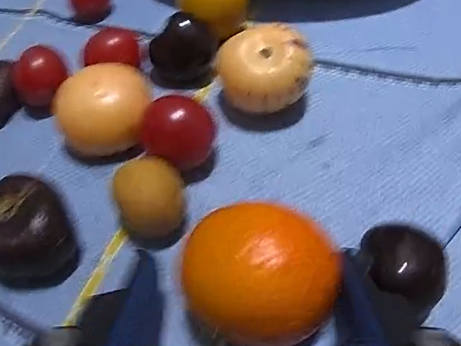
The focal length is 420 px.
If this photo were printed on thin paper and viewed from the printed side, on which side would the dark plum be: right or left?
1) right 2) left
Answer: 1) right
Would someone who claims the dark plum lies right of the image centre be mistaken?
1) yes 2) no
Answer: 2) no
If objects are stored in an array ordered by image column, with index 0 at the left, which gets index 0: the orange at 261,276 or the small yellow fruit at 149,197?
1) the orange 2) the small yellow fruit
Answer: 2) the small yellow fruit
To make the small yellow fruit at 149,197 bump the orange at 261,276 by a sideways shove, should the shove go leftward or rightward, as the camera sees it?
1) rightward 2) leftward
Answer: 1) rightward
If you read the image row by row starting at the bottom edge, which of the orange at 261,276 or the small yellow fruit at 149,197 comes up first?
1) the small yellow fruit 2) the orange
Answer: 2) the orange
